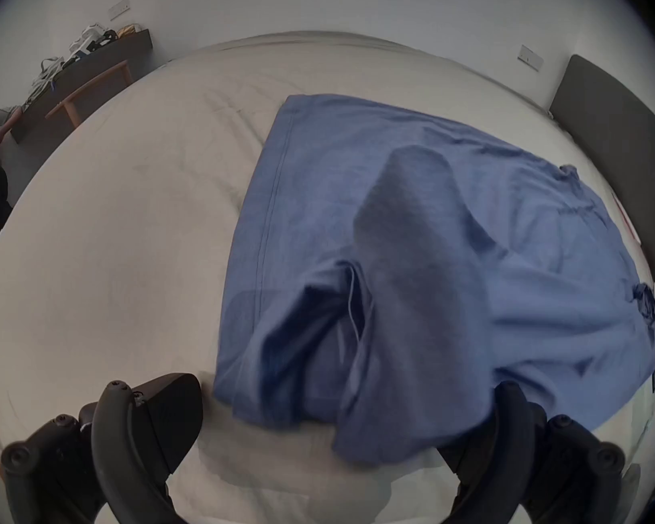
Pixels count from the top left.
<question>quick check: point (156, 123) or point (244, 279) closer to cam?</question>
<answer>point (244, 279)</answer>
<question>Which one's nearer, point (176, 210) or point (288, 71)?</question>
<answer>point (176, 210)</answer>
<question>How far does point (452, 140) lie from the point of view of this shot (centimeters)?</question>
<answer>approximately 21.2 centimeters</answer>
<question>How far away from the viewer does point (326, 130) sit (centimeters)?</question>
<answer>approximately 19.1 centimeters</answer>
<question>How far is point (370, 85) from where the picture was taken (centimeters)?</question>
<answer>approximately 28.2 centimeters</answer>
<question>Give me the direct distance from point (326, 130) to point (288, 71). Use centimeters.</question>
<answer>approximately 25.4 centimeters</answer>
